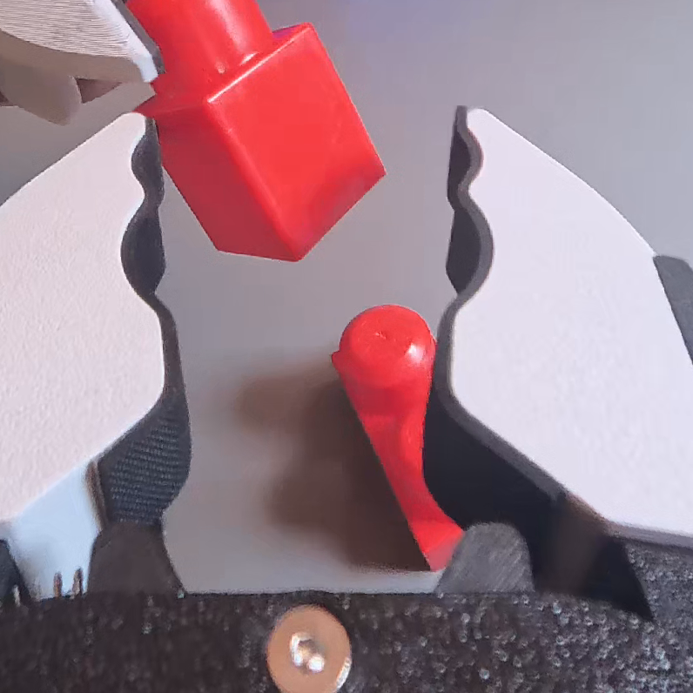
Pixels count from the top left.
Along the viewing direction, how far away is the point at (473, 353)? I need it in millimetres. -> 82 millimetres
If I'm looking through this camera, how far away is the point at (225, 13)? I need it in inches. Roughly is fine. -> 5 inches
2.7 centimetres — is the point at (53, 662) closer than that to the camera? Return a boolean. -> False
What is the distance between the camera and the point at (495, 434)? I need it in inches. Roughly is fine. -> 3 inches
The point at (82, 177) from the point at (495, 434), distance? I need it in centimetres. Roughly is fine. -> 7 centimetres
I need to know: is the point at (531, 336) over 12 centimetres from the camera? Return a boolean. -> False
